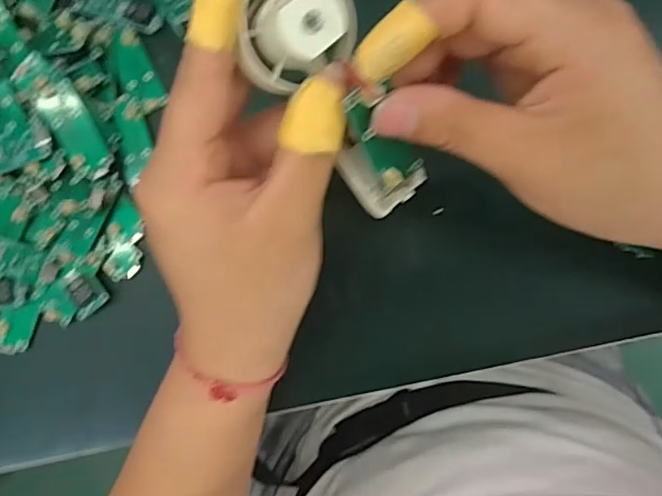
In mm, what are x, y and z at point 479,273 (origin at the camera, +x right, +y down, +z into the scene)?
(88, 15, 322)

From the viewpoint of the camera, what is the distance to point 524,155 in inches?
6.33

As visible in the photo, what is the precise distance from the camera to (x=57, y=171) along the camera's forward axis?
25.8cm

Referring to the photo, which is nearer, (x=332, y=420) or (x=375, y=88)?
(x=375, y=88)

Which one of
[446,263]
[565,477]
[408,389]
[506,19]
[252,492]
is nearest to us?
[506,19]

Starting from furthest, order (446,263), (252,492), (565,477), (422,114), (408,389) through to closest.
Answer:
(252,492)
(408,389)
(446,263)
(565,477)
(422,114)

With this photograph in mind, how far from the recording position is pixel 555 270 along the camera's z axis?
0.305 meters

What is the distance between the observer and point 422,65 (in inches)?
6.63

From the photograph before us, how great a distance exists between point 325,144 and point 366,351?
187mm

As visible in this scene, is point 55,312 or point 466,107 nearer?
point 466,107

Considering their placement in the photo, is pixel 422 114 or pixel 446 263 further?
pixel 446 263

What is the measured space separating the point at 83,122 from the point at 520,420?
0.286 meters

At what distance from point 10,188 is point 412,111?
0.206 m

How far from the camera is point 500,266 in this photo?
0.318 meters

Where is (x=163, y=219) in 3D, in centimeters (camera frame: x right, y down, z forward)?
(-5.3, -0.9, 16.4)

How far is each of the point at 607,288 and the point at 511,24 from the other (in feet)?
0.641

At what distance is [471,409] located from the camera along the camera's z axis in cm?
32.4

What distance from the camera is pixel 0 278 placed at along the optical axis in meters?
0.269

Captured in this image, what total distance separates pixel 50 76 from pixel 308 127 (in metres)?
0.173

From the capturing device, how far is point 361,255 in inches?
12.90

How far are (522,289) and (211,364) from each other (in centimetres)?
19.8

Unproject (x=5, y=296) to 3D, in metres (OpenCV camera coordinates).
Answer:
(-0.170, 0.025, 0.268)

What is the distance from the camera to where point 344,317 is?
0.325 metres
